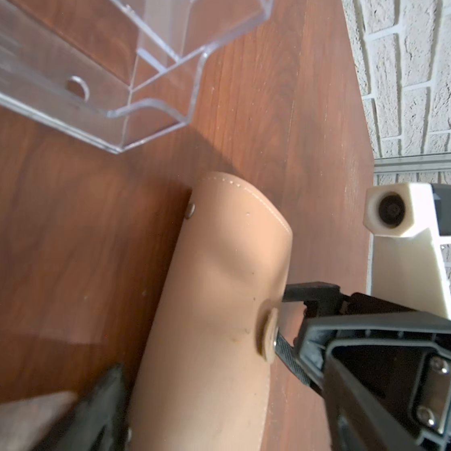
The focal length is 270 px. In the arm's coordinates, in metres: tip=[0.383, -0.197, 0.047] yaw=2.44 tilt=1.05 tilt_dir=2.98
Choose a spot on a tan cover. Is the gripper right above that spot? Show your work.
Tan cover: pixel (201, 393)
Going straight down, the gripper lands at: (226, 369)
Gap right in the picture ≈ -0.011 m
Gap up in the picture ≈ -0.003 m
Picture right, in the arm's axes = (cos(yaw), sin(yaw)) = (cos(2.44), sin(2.44)) = (-0.764, 0.645)
Picture up, in the arm's axes = (-sin(yaw), cos(yaw)) = (-0.645, -0.764)
Move = gap right × picture right + gap up × picture up = -0.011 × (-0.764, 0.645) + (-0.003) × (-0.645, -0.764) = (0.010, -0.005) m
Goal = tip + move = (0.383, -0.197) + (0.010, -0.005) = (0.393, -0.202) m
Distance to move = √(0.010² + (-0.005)²) = 0.011 m
Lined up (within 0.02 m)? 0.011 < 0.02, so yes
